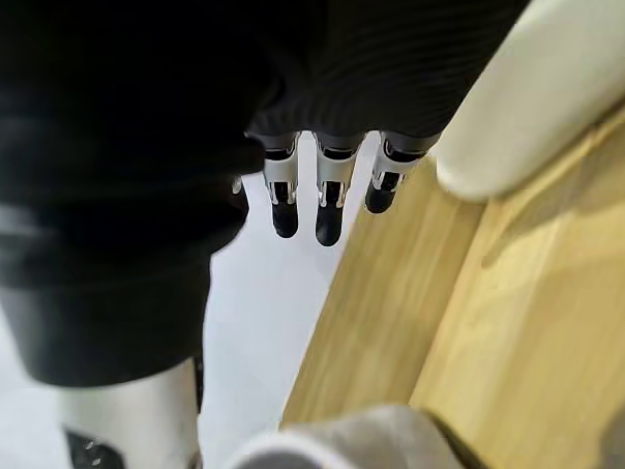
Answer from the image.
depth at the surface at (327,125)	79 millimetres
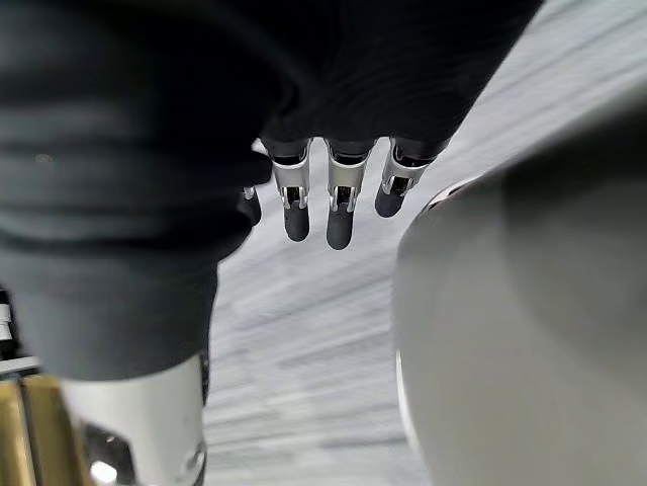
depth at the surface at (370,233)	521 millimetres
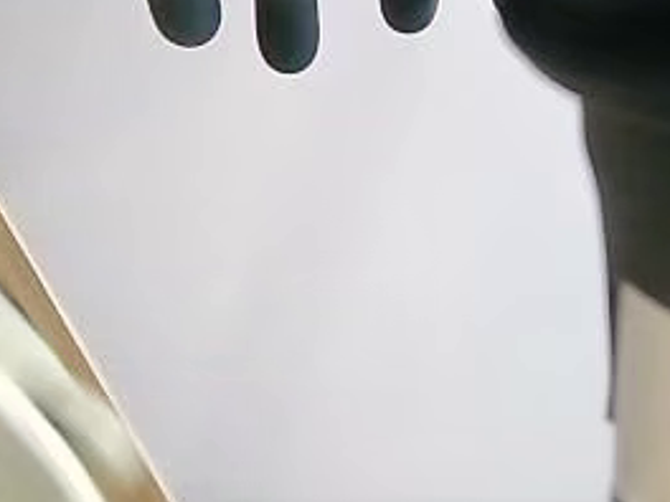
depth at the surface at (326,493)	193 millimetres
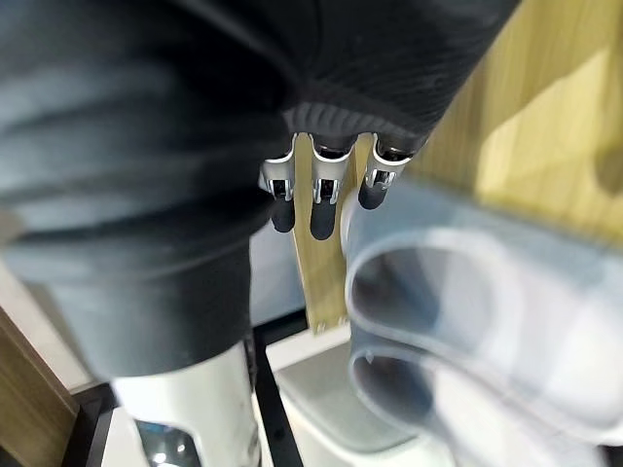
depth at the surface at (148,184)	39 millimetres
